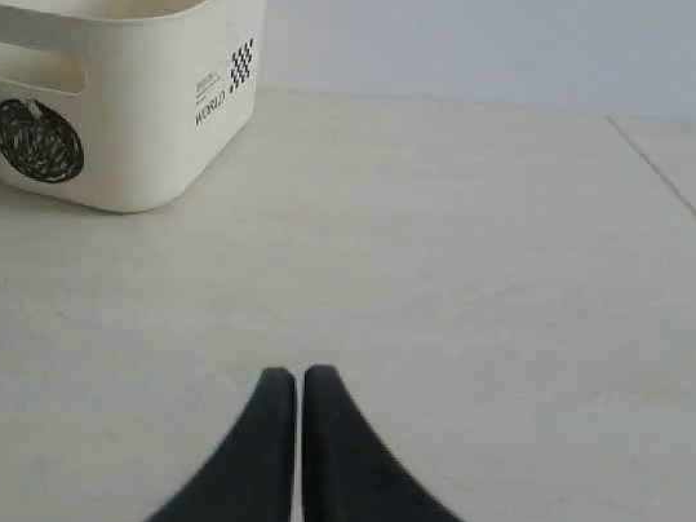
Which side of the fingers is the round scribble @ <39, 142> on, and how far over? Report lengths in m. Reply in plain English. Taken left-right from the claw, the round scribble @ <39, 142> is located 0.174 metres to the left.
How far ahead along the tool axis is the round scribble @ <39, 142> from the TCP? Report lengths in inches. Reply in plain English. Looking down the gripper's axis, the fingertips are behind the round scribble @ <39, 142> by 12.8 inches.
